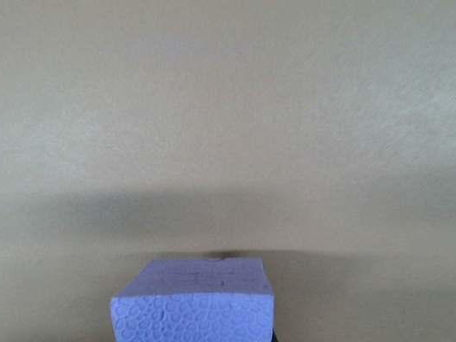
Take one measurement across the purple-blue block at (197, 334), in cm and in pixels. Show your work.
Real size ≈ 5.6 cm
Edges: (115, 334), (271, 334)
Size in pixels = 271 - 115 = 156 px
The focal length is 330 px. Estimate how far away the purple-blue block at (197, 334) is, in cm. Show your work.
Distance from the camera = focal length * real size / size in pixels = 330 * 5.6 / 156 = 11.8 cm
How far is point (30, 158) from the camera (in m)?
0.220
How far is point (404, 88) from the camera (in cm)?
17.8
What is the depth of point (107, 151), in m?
0.210
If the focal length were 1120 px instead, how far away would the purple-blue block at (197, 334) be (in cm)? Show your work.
Distance from the camera = focal length * real size / size in pixels = 1120 * 5.6 / 156 = 40.2 cm
